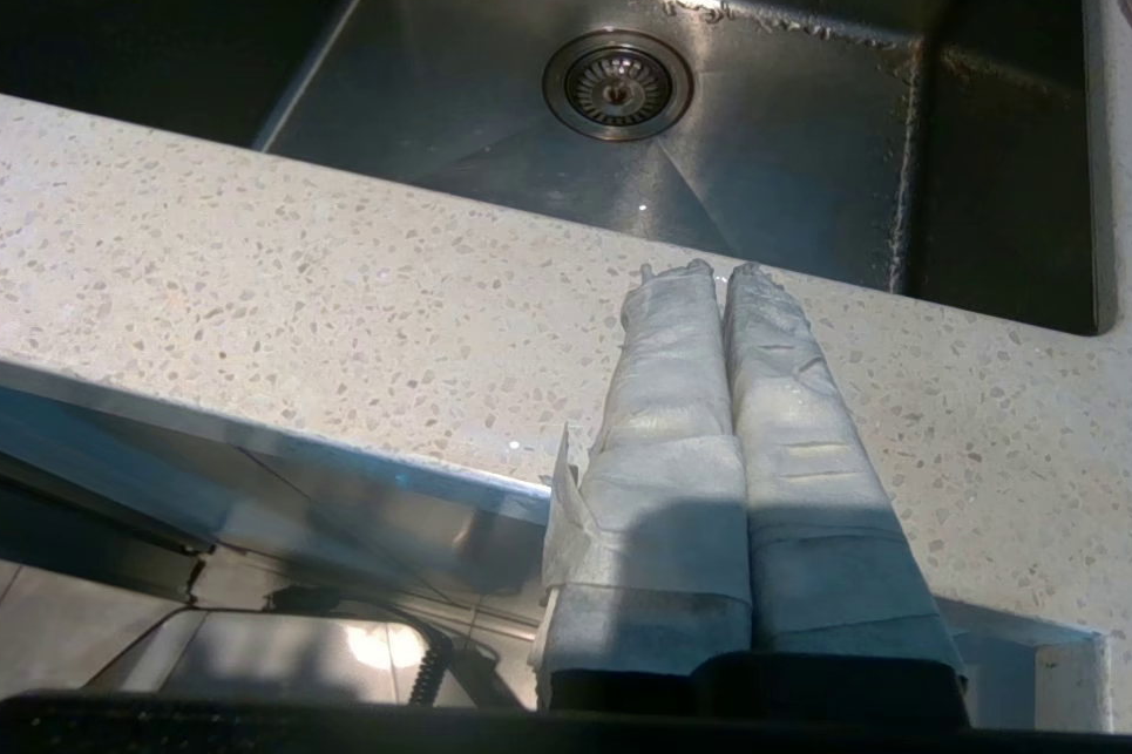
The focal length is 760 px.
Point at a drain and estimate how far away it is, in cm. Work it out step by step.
Position in the image: (616, 75)
Edge pixels: (544, 85), (691, 85)
Size in pixels = 691 − 544 = 147 px
True size ≈ 11.6 cm
Distance = focal length × true size / size in pixels = 760 × 11.6 / 147 = 60.0 cm
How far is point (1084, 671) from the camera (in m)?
0.216
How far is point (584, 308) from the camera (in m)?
0.255
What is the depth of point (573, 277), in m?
0.260
